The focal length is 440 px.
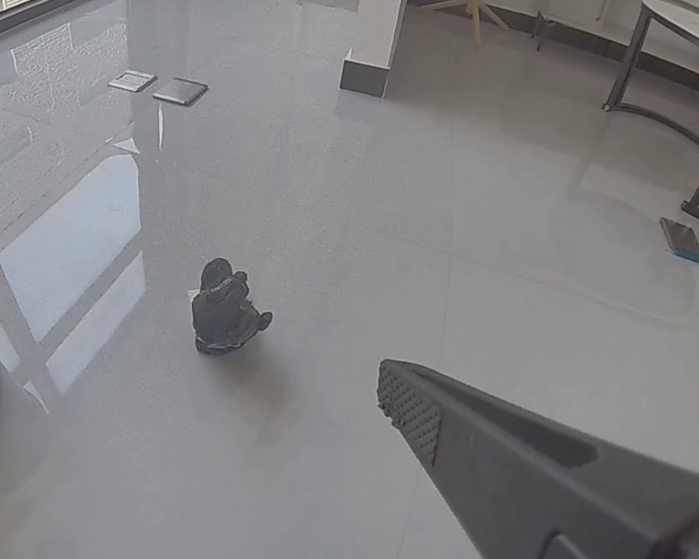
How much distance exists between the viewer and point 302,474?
1.884 feet

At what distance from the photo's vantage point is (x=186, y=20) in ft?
4.755

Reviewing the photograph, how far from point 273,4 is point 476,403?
6.860 ft

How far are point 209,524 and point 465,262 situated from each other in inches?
24.87

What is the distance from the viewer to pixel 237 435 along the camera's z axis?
579 millimetres

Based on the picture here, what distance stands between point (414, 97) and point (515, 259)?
64.3 centimetres

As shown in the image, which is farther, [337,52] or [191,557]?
[337,52]

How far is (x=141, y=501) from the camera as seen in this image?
488 mm

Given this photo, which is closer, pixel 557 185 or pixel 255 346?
pixel 255 346

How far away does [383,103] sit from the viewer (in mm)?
1256

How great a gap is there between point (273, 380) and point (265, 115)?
724 millimetres

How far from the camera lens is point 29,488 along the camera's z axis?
1.445 feet

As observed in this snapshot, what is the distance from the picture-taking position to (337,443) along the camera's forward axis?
613 millimetres

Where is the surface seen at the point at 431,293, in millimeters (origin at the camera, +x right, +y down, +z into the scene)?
(145, 26, 828)

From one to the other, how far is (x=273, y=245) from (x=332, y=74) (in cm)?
79.0

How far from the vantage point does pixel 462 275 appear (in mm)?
873

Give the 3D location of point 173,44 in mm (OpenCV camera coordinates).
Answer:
(-569, -806, 1288)

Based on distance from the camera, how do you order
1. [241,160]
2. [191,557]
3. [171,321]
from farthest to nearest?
1. [241,160]
2. [171,321]
3. [191,557]

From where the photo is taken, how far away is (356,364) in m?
0.699

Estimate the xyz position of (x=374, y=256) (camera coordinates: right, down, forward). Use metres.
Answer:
(0.046, -0.040, 0.850)

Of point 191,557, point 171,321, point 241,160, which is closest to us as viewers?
point 191,557

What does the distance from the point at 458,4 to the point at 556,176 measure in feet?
4.144
